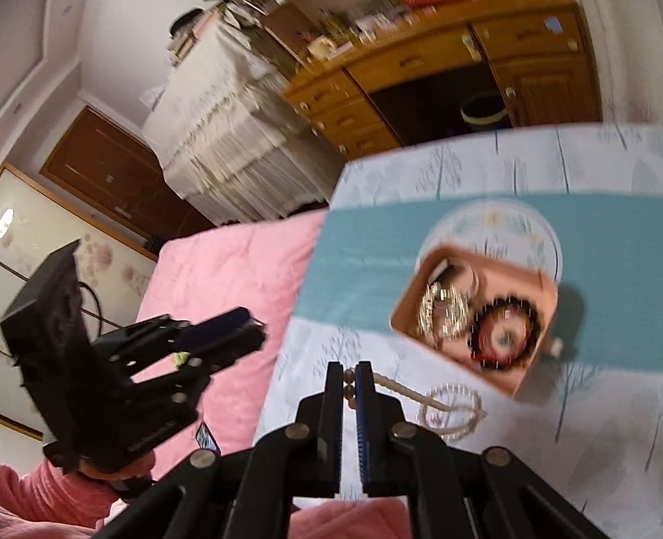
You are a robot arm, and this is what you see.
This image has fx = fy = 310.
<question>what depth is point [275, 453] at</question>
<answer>0.07 m</answer>
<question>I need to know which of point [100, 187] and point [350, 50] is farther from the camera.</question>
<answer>point [100, 187]</answer>
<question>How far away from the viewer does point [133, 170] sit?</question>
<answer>2.75 m</answer>
